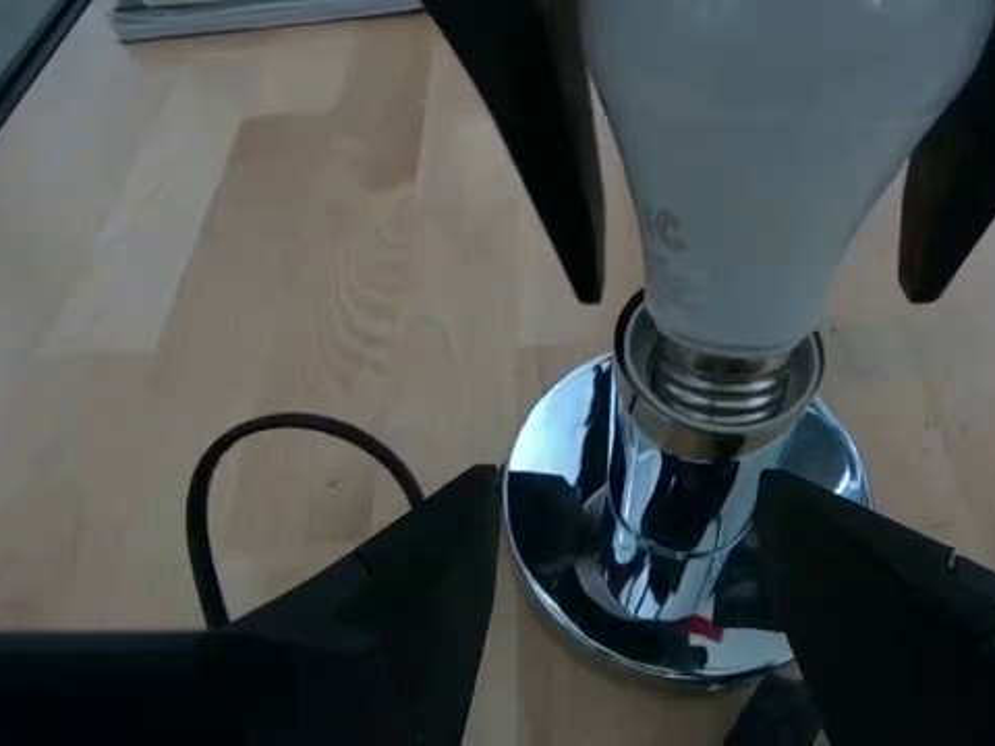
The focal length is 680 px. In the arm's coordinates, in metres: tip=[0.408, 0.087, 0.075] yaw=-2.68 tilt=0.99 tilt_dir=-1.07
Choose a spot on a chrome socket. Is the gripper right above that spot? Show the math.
Chrome socket: at (693, 550)
Where the gripper would land: (618, 618)
Error right in the image ≈ 0.019 m
Error up in the image ≈ 0.014 m
Image right, in the arm's axes = (cos(yaw), sin(yaw)) = (cos(-2.68), sin(-2.68)) = (-0.895, -0.445)
Image up, in the arm's axes = (-sin(yaw), cos(yaw)) = (0.445, -0.895)
Move = error right · image right + error up · image up = 0.019 · (-0.895, -0.445) + 0.014 · (0.445, -0.895) = (-0.011, -0.021) m
Target = tip + move = (0.408, 0.087) + (-0.011, -0.021) = (0.397, 0.066) m
Length of the move = √((-0.011)² + (-0.021)²) = 0.024 m
Lined up (within 0.02 m)? 0.024 ≥ 0.02, so no
